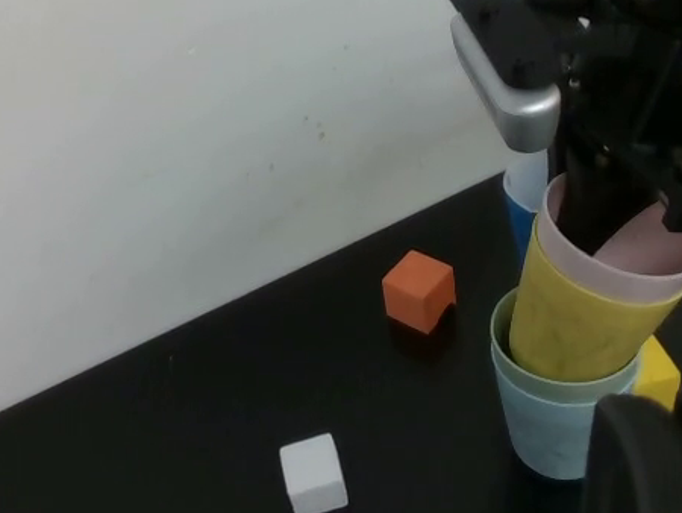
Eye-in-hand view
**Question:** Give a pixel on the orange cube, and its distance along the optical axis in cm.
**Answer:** (419, 290), 64.8 cm

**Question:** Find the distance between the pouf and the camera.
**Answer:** not in view

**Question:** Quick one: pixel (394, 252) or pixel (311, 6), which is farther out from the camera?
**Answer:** pixel (394, 252)

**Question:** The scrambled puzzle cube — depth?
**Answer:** no scrambled puzzle cube in this image

